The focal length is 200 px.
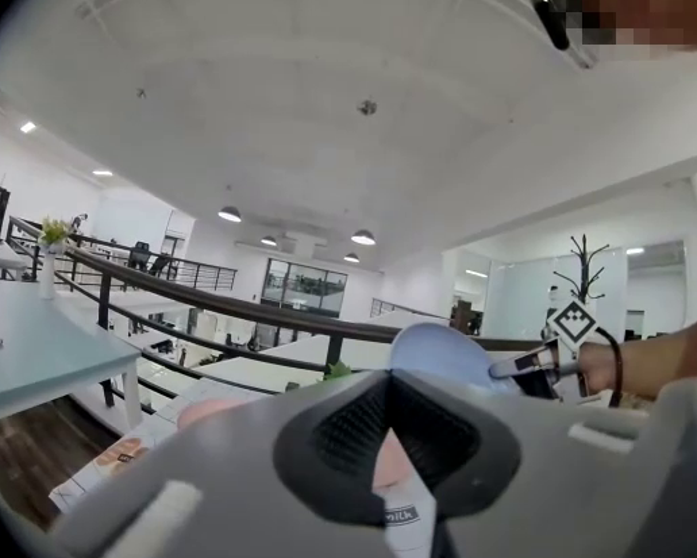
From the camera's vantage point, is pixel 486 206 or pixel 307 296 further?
pixel 307 296

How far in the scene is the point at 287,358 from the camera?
90.2cm

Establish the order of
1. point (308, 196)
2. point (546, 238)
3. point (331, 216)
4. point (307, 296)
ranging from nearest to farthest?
point (546, 238)
point (308, 196)
point (331, 216)
point (307, 296)

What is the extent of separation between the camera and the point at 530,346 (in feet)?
3.24

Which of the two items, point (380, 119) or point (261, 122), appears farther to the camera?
point (261, 122)

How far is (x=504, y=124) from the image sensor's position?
1728 mm

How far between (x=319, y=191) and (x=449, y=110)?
11.215 ft

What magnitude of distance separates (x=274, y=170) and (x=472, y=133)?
396.2cm

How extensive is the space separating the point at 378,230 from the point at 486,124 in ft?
13.39

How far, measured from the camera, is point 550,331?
0.22 metres

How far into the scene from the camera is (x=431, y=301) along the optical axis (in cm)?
362.3

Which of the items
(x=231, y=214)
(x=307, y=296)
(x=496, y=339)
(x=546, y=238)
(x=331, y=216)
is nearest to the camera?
(x=496, y=339)

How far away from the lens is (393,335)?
908mm

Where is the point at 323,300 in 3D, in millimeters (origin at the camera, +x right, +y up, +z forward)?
(-858, -736, 6954)

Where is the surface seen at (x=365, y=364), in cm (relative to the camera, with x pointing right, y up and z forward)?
(18.1, -101.2, 230.7)

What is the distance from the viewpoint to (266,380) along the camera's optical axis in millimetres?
2288

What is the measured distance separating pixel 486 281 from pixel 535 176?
285.4cm

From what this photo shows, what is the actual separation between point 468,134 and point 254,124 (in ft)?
11.47

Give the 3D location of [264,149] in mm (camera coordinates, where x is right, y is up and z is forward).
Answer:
(-1746, 2527, 3548)

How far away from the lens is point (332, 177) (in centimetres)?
413.9

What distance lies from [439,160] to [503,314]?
10.826 ft

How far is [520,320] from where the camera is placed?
296.3cm
